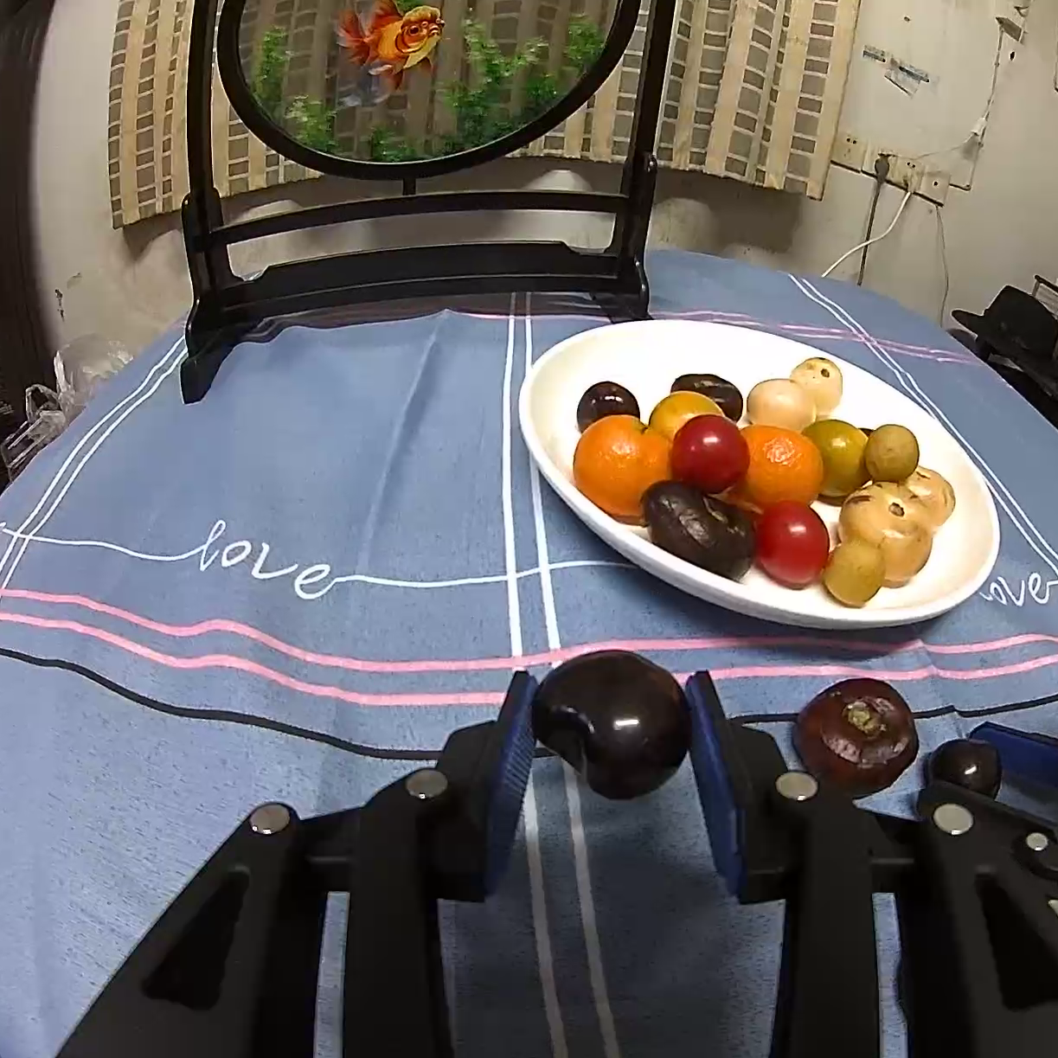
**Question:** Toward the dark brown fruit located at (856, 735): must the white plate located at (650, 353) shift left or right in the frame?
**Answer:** right

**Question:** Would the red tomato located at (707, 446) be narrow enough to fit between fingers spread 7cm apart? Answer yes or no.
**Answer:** yes

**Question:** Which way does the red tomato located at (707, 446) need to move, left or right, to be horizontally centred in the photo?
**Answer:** left

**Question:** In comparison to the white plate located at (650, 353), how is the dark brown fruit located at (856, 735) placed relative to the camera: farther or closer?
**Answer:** closer

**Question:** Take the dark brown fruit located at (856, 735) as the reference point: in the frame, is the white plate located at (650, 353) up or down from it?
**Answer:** up

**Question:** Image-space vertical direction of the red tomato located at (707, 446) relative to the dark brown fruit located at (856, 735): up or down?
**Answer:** up

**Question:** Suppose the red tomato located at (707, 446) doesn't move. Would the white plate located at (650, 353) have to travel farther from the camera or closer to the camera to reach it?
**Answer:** closer

